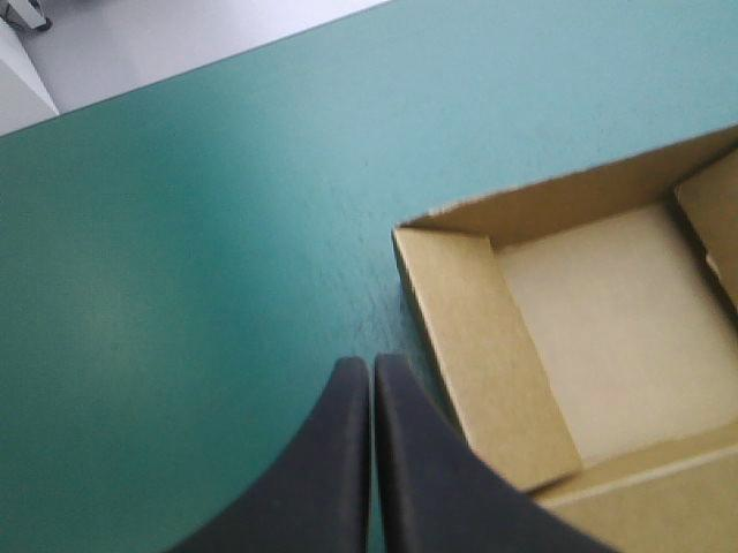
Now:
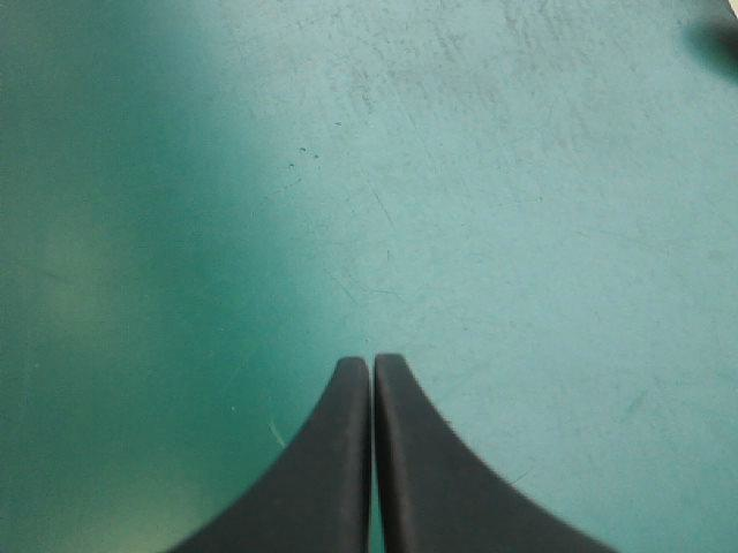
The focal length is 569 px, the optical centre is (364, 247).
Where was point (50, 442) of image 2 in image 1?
out of view
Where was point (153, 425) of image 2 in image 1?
out of view
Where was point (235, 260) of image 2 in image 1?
out of view
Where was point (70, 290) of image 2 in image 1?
out of view
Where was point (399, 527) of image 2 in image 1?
on the gripper
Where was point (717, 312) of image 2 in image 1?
out of view
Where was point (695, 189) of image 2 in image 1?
out of view
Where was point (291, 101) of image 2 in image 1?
hidden
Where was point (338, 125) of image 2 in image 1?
hidden
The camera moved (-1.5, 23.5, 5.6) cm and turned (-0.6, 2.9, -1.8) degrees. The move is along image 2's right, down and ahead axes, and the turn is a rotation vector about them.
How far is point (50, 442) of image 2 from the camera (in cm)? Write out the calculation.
In image 1: out of view, so can't triangulate
Depth ≈ 28.2 cm
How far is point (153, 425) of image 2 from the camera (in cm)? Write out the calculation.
In image 1: out of view, so can't triangulate
Depth ≈ 28.3 cm
